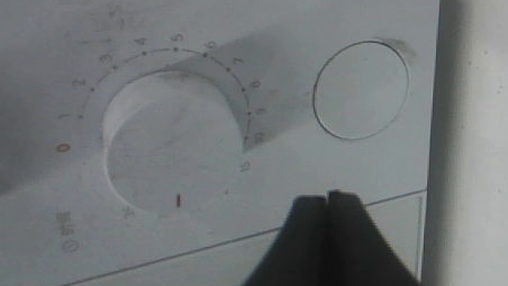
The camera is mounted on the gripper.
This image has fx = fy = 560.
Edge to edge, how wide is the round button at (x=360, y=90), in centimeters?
3 centimeters
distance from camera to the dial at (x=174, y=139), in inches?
6 inches
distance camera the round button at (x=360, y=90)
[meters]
0.19 meters
